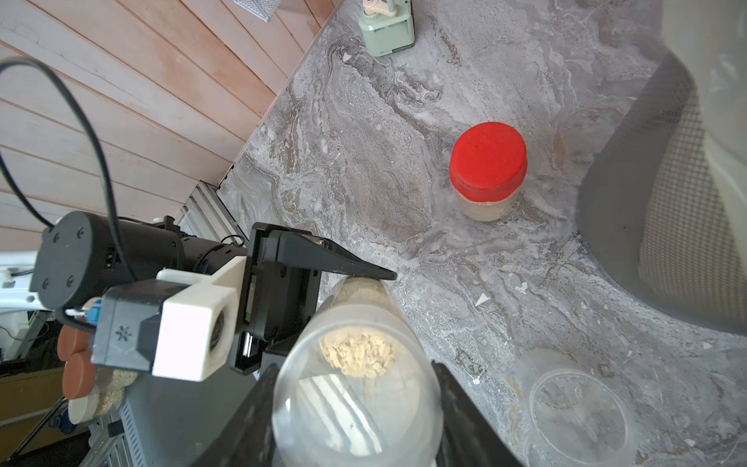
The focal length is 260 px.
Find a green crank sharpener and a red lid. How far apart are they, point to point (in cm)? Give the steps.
Green crank sharpener: pixel (385, 20), depth ≈ 41.6 cm
Red lid: pixel (488, 154), depth ≈ 24.9 cm
Difference across the image ≈ 25.8 cm
Depth difference = 41.6 − 24.9 = 16.7 cm
Total distance = √(difference across the image² + depth difference²) = √(25.8² + 16.7²) = 30.7 cm
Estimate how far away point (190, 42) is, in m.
0.496
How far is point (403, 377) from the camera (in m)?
0.081
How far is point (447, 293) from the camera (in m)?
0.364
